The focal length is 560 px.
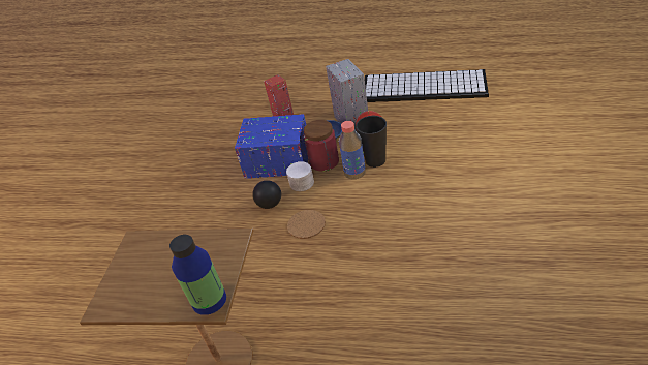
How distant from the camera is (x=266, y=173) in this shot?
141.4 cm

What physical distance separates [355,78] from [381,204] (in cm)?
33.9

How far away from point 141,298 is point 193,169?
68.0cm

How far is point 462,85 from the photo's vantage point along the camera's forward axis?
1.567m

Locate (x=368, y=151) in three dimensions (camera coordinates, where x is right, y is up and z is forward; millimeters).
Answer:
(109, 76, 1351)

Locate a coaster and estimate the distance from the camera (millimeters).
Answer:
(306,223), 1274 millimeters

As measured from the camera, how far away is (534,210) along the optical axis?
1198mm

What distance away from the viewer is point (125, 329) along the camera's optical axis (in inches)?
45.01

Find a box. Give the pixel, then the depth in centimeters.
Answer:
(271,145), 135.3 centimeters

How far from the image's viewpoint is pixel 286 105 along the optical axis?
1467 millimetres

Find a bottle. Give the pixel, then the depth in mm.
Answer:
(351, 151), 1308 mm

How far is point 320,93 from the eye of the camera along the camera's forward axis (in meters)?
1.672

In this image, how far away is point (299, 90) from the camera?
170.2cm

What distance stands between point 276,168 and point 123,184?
409 mm

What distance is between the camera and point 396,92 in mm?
1588

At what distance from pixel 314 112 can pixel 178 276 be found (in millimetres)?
925

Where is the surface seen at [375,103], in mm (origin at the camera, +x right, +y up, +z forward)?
(150, 225, 1591)
